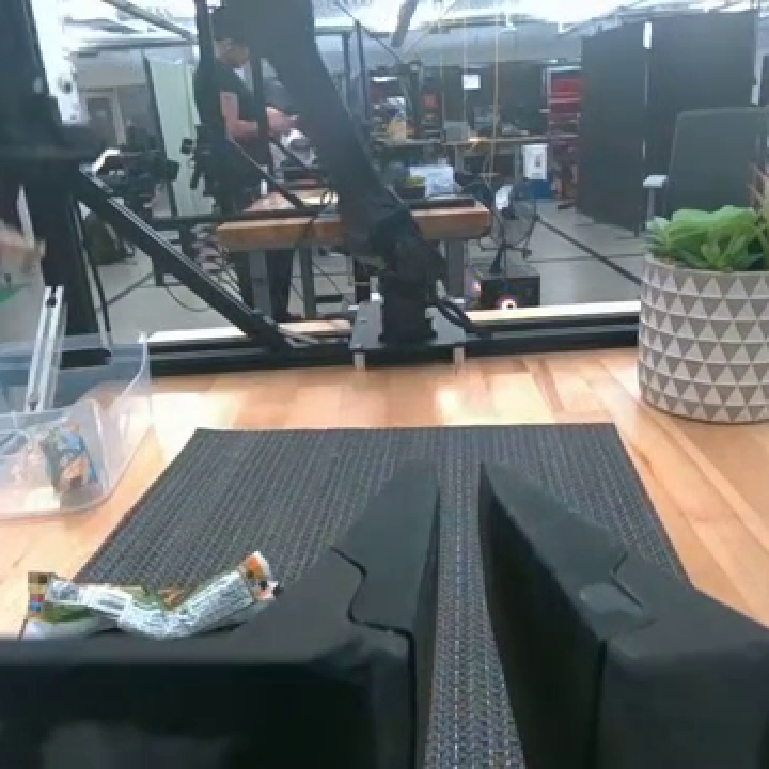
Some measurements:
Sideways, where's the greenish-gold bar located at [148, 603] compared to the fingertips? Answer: 14.4 cm left or so.
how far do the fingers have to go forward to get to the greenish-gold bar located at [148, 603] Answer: Around 20.6 cm forward.
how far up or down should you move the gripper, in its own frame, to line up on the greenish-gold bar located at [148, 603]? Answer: It's 18.3 cm down in the gripper's frame.
